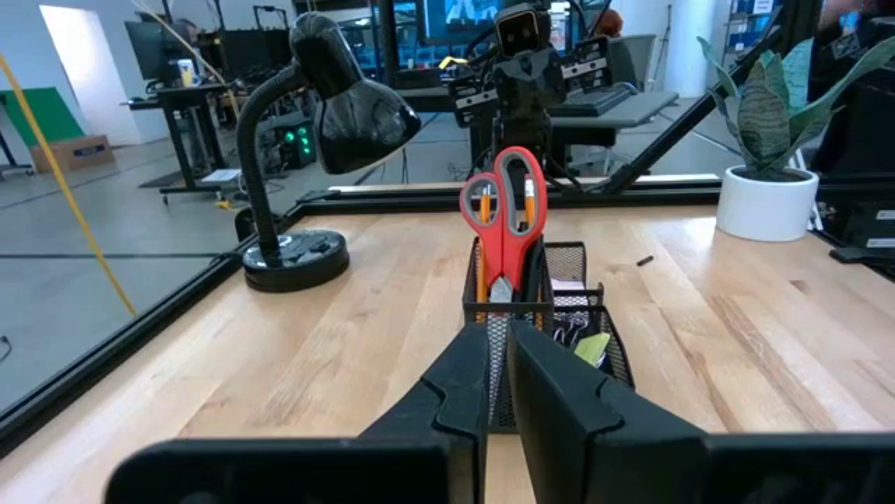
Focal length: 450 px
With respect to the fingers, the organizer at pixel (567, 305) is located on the right.
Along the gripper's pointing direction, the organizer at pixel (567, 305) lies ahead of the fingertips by 9.1 inches.
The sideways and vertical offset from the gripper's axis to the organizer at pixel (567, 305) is 3.2 inches right and 4.2 inches down.
